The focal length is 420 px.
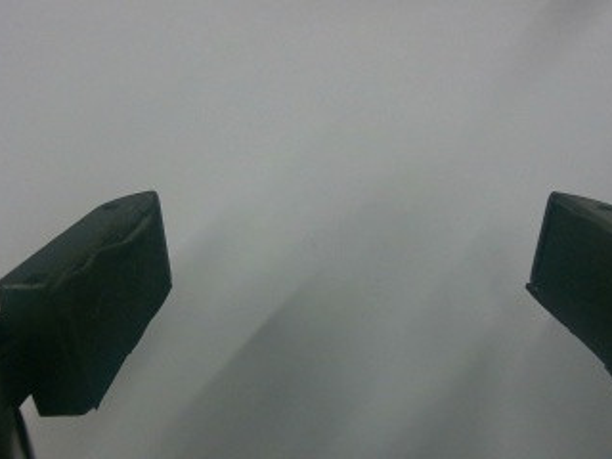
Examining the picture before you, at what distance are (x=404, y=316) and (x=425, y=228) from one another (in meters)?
0.030

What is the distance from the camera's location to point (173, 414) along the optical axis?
0.359 ft

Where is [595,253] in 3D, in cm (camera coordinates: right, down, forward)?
(5.4, 0.4, 7.4)

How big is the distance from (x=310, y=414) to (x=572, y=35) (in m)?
0.180

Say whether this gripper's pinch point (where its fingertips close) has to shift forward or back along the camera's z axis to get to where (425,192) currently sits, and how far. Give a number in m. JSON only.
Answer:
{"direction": "forward", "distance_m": 0.028}

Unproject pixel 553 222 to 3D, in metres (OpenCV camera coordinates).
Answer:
(0.052, -0.001, 0.084)

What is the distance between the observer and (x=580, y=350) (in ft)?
0.342

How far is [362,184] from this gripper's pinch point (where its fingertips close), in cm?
3.7

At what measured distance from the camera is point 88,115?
177 millimetres

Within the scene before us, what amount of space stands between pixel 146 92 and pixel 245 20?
0.200ft

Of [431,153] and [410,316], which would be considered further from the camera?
[431,153]

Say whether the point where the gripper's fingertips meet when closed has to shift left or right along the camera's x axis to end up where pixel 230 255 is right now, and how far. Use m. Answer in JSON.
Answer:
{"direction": "left", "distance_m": 0.033}

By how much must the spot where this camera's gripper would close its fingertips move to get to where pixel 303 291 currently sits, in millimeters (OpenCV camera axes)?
(-10, 23, 15)

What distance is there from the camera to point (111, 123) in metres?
0.172

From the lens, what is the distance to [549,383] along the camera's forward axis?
0.332 feet

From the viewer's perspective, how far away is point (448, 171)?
5.49 inches

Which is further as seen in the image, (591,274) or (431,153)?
(431,153)

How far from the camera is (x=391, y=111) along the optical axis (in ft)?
0.516

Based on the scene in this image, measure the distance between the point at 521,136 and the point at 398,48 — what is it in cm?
6.6

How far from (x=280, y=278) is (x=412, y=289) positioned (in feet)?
0.128

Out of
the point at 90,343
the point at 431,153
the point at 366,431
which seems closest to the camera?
the point at 90,343

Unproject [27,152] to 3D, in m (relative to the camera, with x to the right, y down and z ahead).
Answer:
(-0.111, -0.031, 0.169)

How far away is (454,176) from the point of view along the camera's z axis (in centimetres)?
13.8

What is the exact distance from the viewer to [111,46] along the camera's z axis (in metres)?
0.201

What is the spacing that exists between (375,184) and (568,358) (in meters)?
0.075

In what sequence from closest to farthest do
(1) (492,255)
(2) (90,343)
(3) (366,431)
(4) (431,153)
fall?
(2) (90,343)
(3) (366,431)
(1) (492,255)
(4) (431,153)

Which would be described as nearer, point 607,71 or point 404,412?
point 404,412
